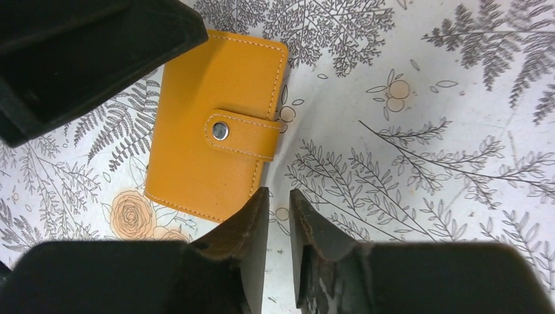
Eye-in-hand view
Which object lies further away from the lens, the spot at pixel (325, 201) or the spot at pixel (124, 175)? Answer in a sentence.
Of the spot at pixel (325, 201) and the spot at pixel (124, 175), the camera is farther from the spot at pixel (124, 175).

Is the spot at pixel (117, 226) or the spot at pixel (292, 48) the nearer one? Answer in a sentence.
Measured from the camera, the closer of the spot at pixel (117, 226) and the spot at pixel (292, 48) is the spot at pixel (292, 48).

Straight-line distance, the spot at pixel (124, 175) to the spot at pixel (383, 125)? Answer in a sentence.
The real-world distance between the spot at pixel (124, 175) and the spot at pixel (383, 125) is approximately 175 millimetres.

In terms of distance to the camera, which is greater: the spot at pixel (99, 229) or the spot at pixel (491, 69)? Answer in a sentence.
Of the spot at pixel (99, 229) and the spot at pixel (491, 69), the camera is farther from the spot at pixel (99, 229).

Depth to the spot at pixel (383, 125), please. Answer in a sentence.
In this image, the depth of the spot at pixel (383, 125) is roughly 149 millimetres.

